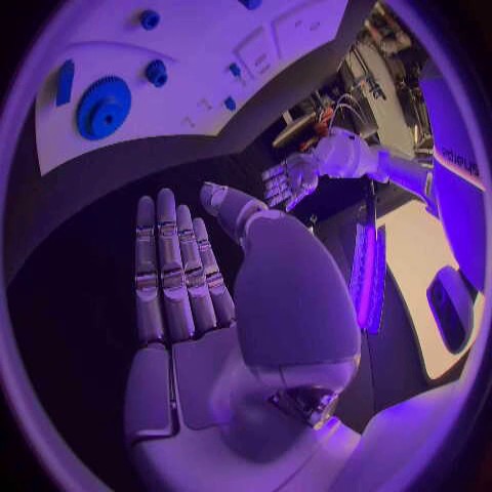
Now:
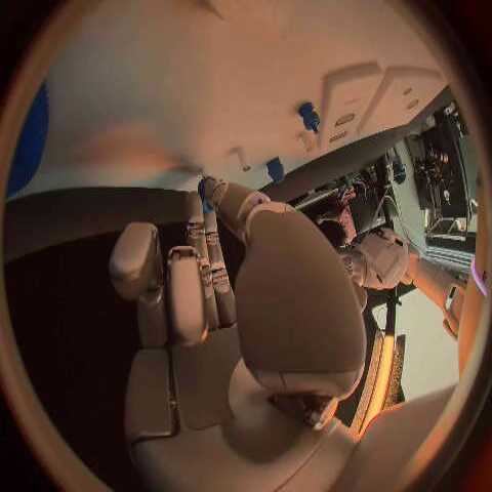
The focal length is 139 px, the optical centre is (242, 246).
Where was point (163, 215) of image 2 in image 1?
[165, 159]
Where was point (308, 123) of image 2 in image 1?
[233, 73]
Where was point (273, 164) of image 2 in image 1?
[228, 101]
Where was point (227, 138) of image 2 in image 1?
[195, 96]
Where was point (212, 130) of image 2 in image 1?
[188, 95]
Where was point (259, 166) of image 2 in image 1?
[219, 105]
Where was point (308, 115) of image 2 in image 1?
[233, 69]
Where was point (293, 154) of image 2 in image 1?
[239, 90]
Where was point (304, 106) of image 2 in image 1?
[230, 65]
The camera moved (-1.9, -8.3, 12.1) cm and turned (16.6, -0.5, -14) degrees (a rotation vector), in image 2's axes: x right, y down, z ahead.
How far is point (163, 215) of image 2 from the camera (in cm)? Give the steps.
Match in image 1: (165, 159)
Lens distortion: too large to triangulate
Estimated depth: about 20.7 cm
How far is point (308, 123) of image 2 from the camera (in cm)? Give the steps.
Match in image 1: (233, 73)
Lens distortion: too large to triangulate
Estimated depth: about 9.1 cm
